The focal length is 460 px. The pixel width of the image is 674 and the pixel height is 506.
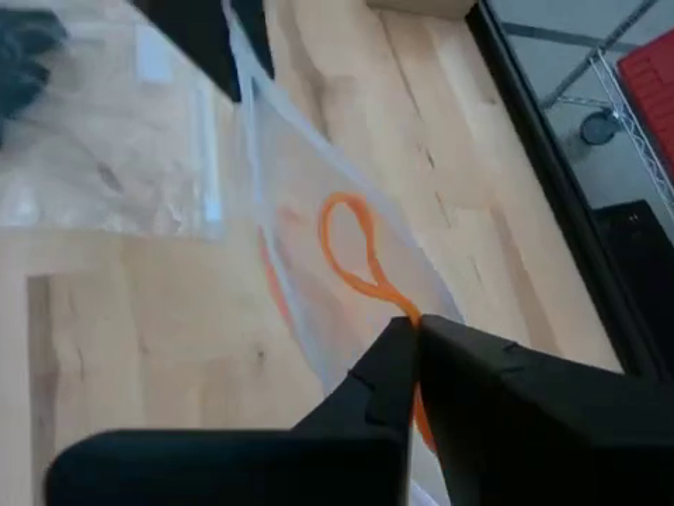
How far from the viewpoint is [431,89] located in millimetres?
379

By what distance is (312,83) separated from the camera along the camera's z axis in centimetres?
33.8

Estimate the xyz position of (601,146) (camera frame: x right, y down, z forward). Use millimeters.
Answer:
(990, -397, 1628)

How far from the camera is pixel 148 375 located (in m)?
0.226

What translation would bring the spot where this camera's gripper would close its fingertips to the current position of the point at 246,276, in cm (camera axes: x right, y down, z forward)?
(-6.9, -0.6, 15.4)

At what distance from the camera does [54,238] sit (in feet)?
0.784

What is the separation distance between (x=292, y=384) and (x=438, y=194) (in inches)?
6.88

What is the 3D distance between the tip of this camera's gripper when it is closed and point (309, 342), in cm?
15.6

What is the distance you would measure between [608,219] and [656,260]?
0.297ft

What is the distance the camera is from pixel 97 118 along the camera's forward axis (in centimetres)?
27.3

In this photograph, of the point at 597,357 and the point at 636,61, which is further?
the point at 636,61

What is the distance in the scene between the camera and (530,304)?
31.9cm

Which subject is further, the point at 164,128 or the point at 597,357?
the point at 597,357

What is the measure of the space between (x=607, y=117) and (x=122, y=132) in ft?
5.603

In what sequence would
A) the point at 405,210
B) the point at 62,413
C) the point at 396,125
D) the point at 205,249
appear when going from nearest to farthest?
the point at 62,413
the point at 205,249
the point at 405,210
the point at 396,125

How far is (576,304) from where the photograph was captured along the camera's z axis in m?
0.334

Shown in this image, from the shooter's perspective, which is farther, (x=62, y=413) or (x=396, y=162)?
(x=396, y=162)

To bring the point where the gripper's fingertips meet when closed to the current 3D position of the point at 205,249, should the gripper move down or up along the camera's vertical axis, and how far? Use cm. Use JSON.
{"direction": "up", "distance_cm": 2.1}

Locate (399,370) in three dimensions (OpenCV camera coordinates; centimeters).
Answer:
(1.0, 1.9, 7.3)

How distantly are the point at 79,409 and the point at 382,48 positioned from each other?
1.091ft

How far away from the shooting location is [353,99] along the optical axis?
0.345m

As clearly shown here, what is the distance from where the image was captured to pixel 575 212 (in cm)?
35.3

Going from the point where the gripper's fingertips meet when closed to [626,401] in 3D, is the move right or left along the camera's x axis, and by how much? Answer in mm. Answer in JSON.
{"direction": "right", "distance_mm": 17}

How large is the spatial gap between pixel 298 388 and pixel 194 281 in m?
0.080

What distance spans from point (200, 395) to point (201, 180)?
0.124 metres

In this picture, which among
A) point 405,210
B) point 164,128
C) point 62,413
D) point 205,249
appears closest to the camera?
point 62,413

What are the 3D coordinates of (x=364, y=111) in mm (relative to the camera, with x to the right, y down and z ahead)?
(21, -106, 343)
